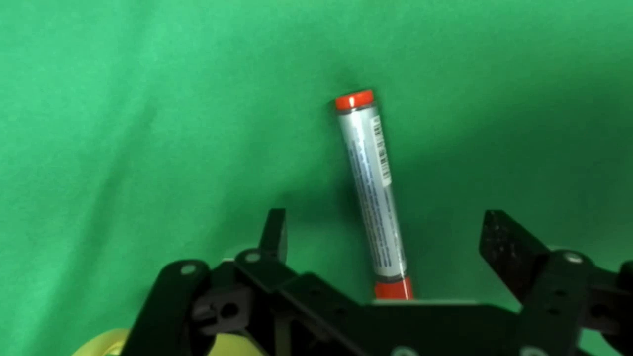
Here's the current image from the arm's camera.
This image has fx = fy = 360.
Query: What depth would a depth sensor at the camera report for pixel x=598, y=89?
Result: 181 millimetres
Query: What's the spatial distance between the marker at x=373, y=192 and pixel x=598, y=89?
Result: 126 millimetres
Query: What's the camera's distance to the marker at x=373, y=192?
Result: 165 millimetres
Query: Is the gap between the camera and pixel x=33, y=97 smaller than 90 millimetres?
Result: no
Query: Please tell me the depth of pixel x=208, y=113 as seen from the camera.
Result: 164 millimetres
